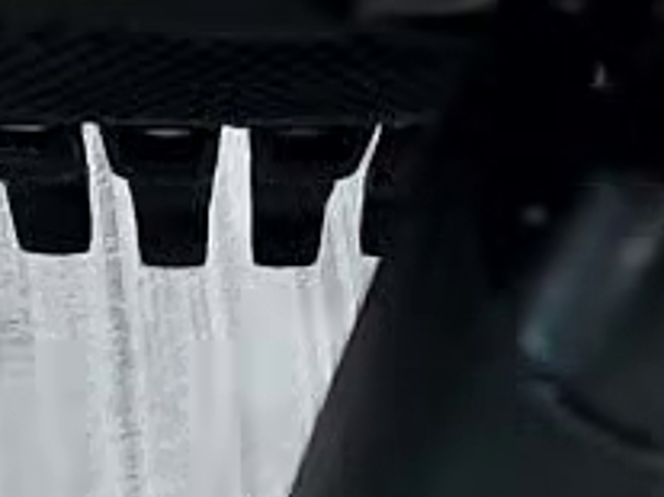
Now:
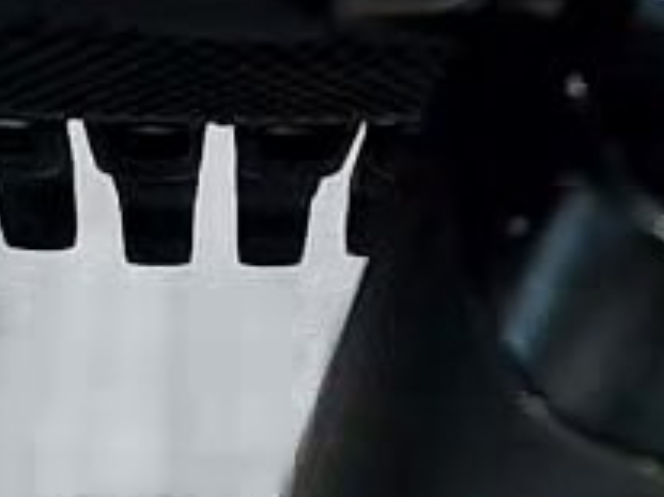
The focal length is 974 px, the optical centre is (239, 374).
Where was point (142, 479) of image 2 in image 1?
hidden
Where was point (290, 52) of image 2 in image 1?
on the gripper
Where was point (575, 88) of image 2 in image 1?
on the gripper
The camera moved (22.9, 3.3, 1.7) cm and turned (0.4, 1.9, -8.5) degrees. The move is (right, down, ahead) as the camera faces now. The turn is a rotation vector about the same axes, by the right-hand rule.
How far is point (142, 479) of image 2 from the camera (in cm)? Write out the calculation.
Same point in image 1: hidden, so can't triangulate
Estimated depth: about 62.8 cm
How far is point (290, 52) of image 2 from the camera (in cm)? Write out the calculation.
Same point in image 1: it moves with the camera, so can't triangulate
Estimated depth: about 6.3 cm
